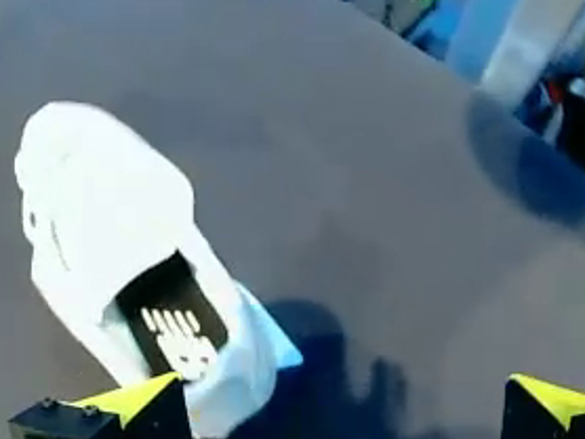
> Which is farther from the spot the photo was taken from, the spot at <194, 26> or the spot at <5, 377>?
the spot at <194, 26>
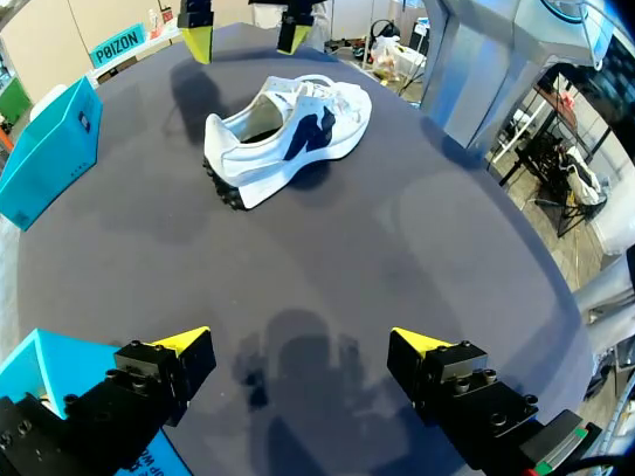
> Which is farther from the spot the photo was taken from, the spot at <130, 323> or the spot at <137, 124>?
the spot at <137, 124>
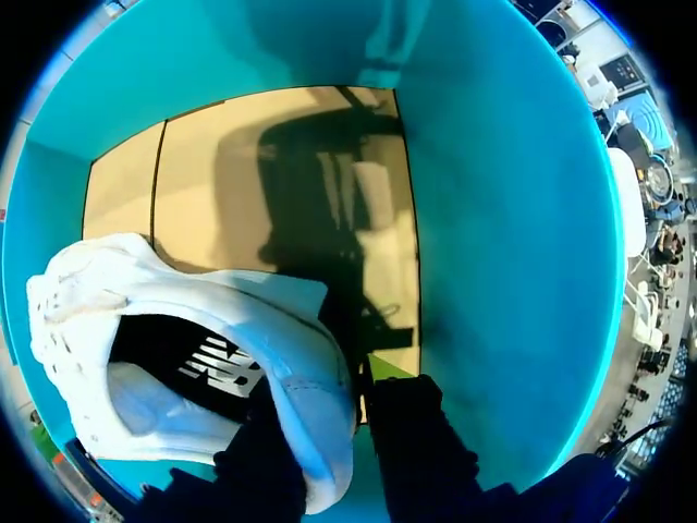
> Which is farther from the spot the photo was taken from, the spot at <184, 252> or the spot at <435, 113>?
the spot at <184, 252>
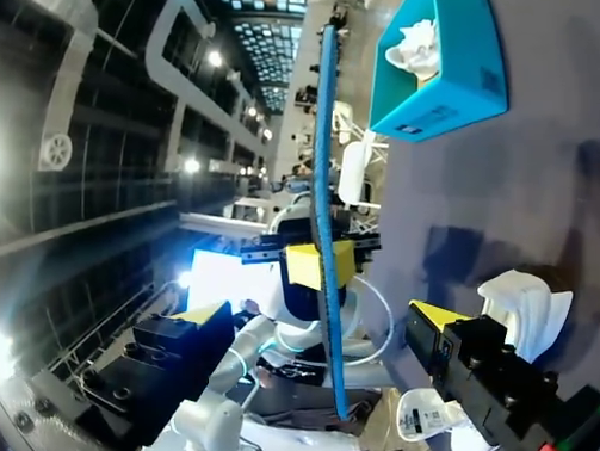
> Which is farther from the spot the photo was taken from, the spot at <144, 106> or the spot at <513, 273>?
the spot at <144, 106>
